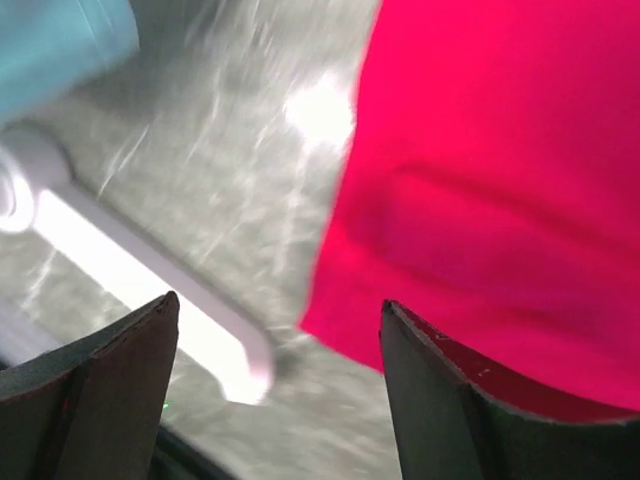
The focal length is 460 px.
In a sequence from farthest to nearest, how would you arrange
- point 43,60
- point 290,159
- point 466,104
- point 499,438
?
point 290,159 → point 466,104 → point 43,60 → point 499,438

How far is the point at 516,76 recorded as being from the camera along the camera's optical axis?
152 mm

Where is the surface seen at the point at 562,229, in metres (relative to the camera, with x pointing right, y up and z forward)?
(0.083, 0.003, 0.161)

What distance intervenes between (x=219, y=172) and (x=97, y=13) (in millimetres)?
89

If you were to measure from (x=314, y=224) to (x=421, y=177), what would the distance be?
0.183ft

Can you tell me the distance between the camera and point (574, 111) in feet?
0.489

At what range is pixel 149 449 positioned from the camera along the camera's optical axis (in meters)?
0.120

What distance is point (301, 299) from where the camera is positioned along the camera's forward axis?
0.746ft

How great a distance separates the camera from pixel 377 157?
0.585ft

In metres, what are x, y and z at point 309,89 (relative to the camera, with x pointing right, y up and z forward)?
(-0.004, 0.060, 0.186)

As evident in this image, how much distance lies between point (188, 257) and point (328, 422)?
4.67 inches

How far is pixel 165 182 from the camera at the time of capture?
0.771 ft

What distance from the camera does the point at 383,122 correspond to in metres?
0.173

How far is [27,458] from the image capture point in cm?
6.5

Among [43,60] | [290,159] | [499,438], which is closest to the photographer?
[499,438]

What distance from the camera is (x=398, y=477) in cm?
24.6

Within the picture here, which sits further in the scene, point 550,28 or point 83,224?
point 83,224

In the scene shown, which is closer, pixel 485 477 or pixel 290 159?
pixel 485 477

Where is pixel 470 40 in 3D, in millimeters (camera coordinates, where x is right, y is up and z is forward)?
(49, 65, 155)

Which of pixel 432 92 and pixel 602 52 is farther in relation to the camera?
pixel 432 92

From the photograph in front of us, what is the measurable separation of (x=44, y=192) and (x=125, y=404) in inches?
7.46

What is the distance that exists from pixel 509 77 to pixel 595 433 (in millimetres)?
135

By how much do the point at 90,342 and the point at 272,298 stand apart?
5.41 inches
